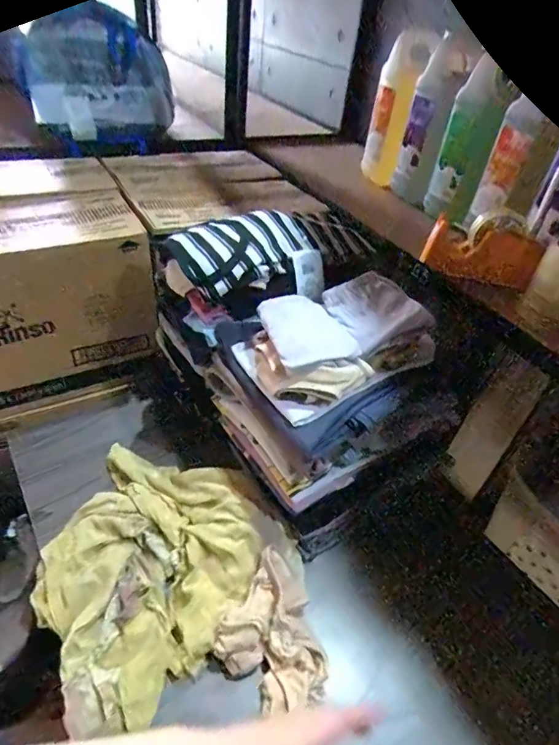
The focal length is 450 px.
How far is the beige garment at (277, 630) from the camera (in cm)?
55.7
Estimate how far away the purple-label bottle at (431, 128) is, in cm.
99.3
